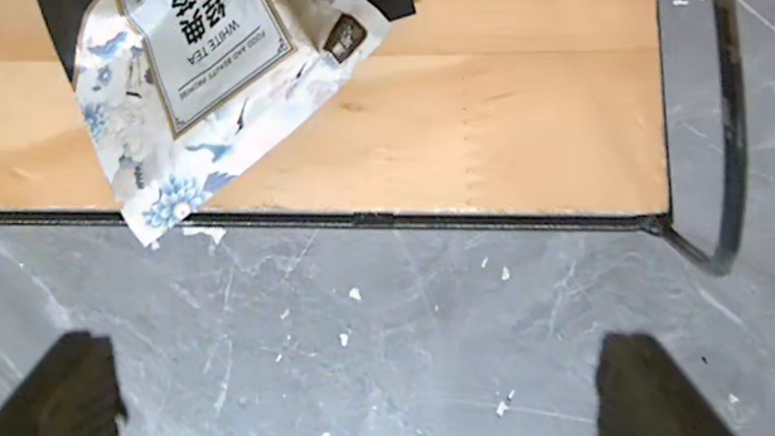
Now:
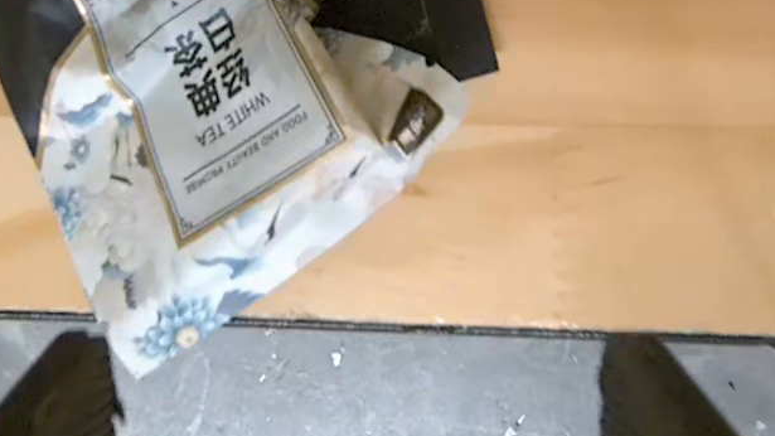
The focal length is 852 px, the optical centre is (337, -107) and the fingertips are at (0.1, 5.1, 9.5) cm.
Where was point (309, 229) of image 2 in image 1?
[268, 122]
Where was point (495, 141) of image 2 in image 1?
[417, 68]
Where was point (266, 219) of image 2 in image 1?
[236, 113]
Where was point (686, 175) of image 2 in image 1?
[565, 89]
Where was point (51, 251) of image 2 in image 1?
[83, 160]
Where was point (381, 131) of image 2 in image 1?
[318, 43]
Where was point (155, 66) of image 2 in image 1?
[158, 8]
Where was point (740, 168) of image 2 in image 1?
[608, 82]
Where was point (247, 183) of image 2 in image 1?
[223, 87]
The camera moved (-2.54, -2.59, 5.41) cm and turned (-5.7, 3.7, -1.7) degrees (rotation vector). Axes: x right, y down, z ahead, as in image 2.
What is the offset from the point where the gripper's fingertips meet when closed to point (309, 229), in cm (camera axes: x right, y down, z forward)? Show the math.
In image 1: (268, 122)
Lens distortion: small
Without the rotation = (268, 122) rotated by (5.7, -3.7, 1.7) degrees = (209, 32)
Disparity in y = 32 - 229 = -197 px
Pixels from centre = 32 - (-107) = 139 px
Depth = (focal length * move down - pixels from centre * move ahead) / disparity = (852 * (-2.59) - 139 * 5.41) / (-197) = (-2206.68 - 751.99) / (-197) = -2958.67 / (-197) = 15.0 cm
Right of the camera ≈ -0.5 cm
Down from the camera ≈ 5.5 cm
Offset = (right, down, depth) - fingertips = (-0.5, 5.5, 15.0) - (0.1, 5.1, 9.5) = (-0.6, 0.4, 5.5) cm
Between the fingers? no
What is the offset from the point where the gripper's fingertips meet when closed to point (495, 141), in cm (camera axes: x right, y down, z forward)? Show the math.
In image 1: (417, 68)
Lens distortion: small
Without the rotation = (417, 68) rotated by (5.7, -3.7, 1.7) degrees = (357, -18)
Disparity in y = -18 - 141 = -159 px
Pixels from centre = -18 - (-107) = 89 px
Depth = (focal length * move down - pixels from centre * move ahead) / disparity = (852 * (-2.59) - 89 * 5.41) / (-159) = (-2206.68 - 481.49) / (-159) = -2688.17 / (-159) = 16.9 cm
Right of the camera ≈ 3.1 cm
Down from the camera ≈ 4.6 cm
Offset = (right, down, depth) - fingertips = (3.1, 4.6, 16.9) - (0.1, 5.1, 9.5) = (3.0, -0.5, 7.4) cm
Between the fingers? no
